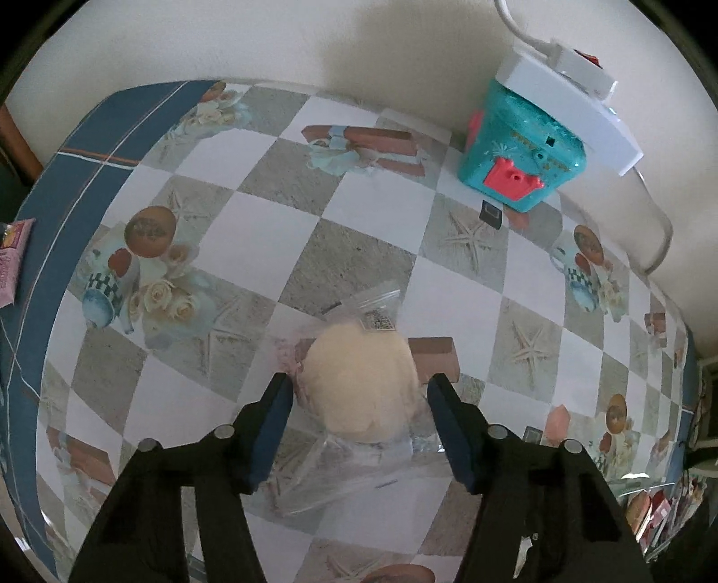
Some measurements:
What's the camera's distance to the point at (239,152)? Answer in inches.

6.7

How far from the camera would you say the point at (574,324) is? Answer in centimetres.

17.2

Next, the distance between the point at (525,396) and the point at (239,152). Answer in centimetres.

26.8

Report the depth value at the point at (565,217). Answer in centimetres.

20.3

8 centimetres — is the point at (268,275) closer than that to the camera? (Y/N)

N

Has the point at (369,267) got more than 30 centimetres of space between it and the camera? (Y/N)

N

